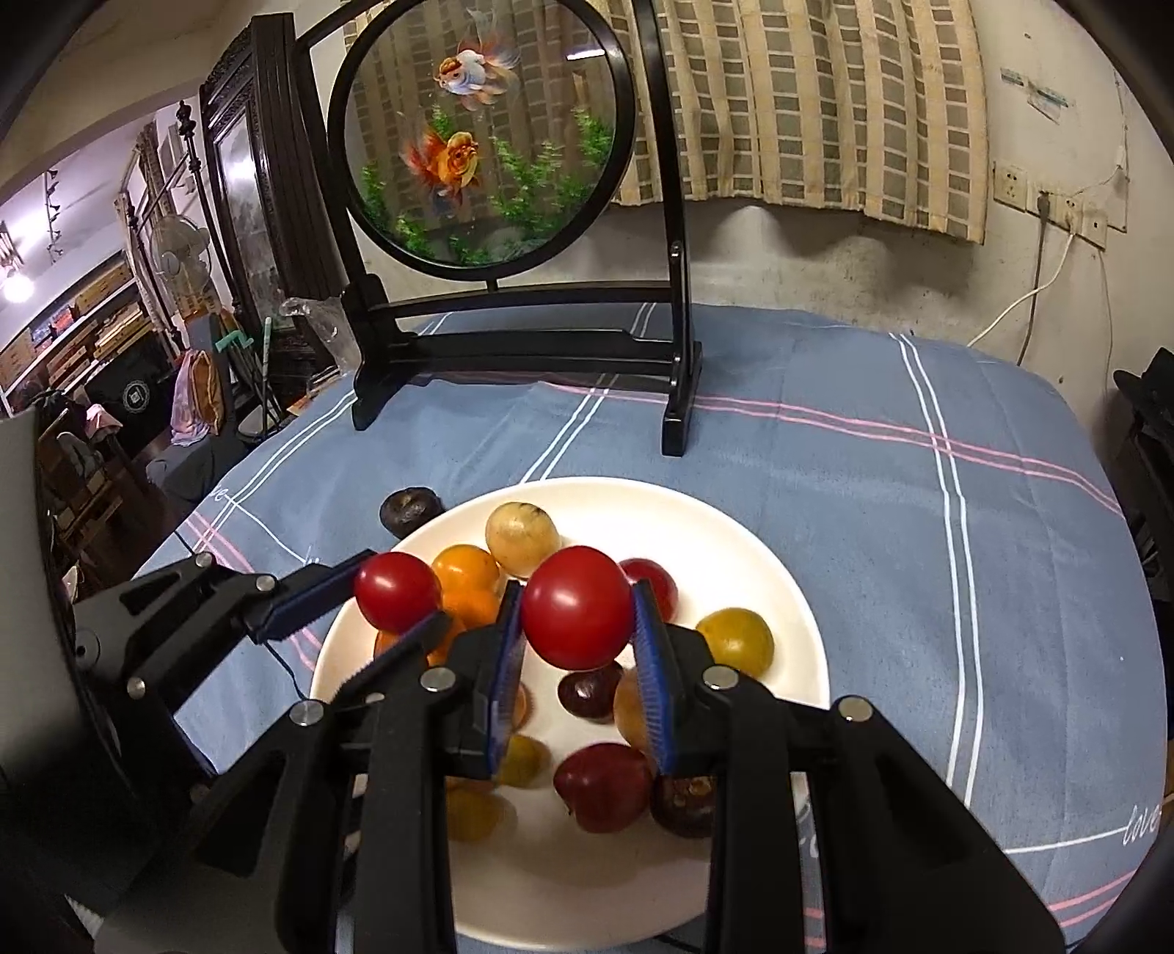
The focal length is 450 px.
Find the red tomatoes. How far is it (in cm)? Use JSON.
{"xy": [577, 605], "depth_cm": 10.1}
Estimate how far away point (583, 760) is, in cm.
14.7
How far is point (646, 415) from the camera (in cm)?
38.1
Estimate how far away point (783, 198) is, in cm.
64.1
